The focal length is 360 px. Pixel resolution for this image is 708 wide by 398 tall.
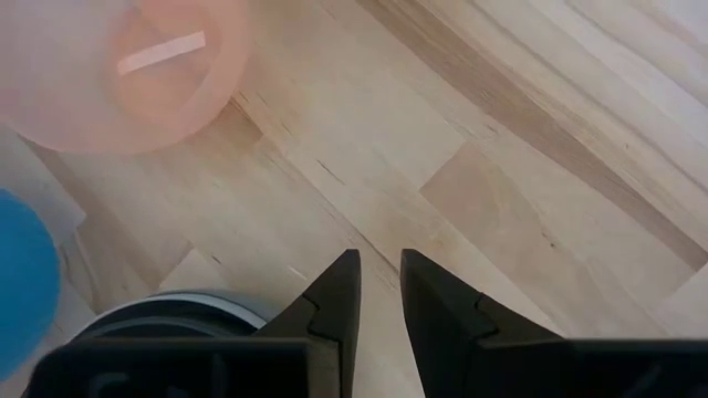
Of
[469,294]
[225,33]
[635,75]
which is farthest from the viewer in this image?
[225,33]

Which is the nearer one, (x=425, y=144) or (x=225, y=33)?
(x=425, y=144)

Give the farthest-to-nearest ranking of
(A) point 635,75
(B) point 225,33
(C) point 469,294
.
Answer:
1. (B) point 225,33
2. (A) point 635,75
3. (C) point 469,294

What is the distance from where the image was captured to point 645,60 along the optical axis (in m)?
0.224

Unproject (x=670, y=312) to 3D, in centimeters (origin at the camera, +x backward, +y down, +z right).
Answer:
(-21.5, 6.6, 19.2)

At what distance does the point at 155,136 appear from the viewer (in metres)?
0.211

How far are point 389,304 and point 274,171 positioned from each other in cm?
11.9

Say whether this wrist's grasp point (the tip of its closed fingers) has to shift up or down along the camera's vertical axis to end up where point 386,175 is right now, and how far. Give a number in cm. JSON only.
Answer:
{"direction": "up", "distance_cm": 3.6}

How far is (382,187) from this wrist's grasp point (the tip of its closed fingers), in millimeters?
135

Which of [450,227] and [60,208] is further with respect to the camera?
[60,208]

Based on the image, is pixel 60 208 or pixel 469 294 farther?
pixel 60 208

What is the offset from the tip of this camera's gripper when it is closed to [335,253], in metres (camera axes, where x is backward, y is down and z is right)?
(-0.134, 0.016, -0.021)

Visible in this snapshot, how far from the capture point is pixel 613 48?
226 mm

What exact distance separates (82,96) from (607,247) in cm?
36.6

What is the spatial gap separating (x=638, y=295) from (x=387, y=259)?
0.154m

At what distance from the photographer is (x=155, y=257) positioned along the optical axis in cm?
26.1

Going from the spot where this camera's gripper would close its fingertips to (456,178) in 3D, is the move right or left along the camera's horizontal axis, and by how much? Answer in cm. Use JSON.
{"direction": "right", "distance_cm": 5.8}

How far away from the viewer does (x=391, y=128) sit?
9.54 inches

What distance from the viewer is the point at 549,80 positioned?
0.756 ft

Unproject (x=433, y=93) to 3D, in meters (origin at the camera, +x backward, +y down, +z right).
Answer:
(-0.240, -0.072, 0.054)

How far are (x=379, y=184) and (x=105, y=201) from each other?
0.206m

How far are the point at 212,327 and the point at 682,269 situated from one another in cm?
26.7

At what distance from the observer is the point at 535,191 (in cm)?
22.8

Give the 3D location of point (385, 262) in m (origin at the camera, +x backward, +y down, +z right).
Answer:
(-0.238, 0.040, 0.022)

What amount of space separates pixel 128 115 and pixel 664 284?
14.73 inches

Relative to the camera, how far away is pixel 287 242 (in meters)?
0.248

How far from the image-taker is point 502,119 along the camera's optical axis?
23.3 centimetres
